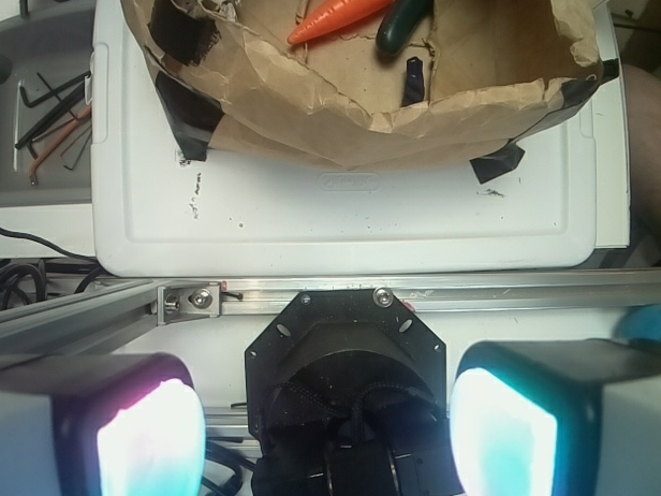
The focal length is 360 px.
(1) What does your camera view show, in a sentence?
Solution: It shows an open paper bag with a toy-like carrot and a dark green item in it, on a white plastic surface beside a tray of hex keys, with metal rails and two glowing gripper fingers nearer the bottom.
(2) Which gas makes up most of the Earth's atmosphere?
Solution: Nitrogen.
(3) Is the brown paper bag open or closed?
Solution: It's open.
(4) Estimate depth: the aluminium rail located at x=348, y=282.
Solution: Approximately 294 mm.
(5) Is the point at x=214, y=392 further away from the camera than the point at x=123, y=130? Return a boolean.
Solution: True
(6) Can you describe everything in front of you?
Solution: I'm looking down at a white plastic surface with an open brown paper bag on it, patched with black tape, and an orange carrot-shaped item and a dark green item are inside. To the left is a grey tray holding hex keys, and metal rails run below the white surface. At the bottom there is a black mount, with a brightly glowing gripper finger on each side.
